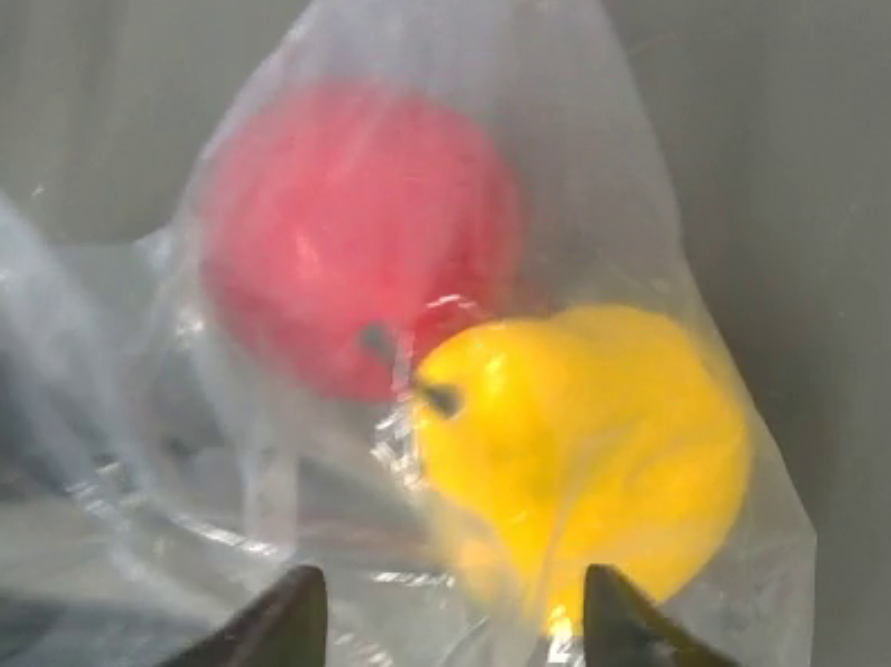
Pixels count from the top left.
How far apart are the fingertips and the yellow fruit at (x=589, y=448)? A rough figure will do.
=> 0.04 meters.
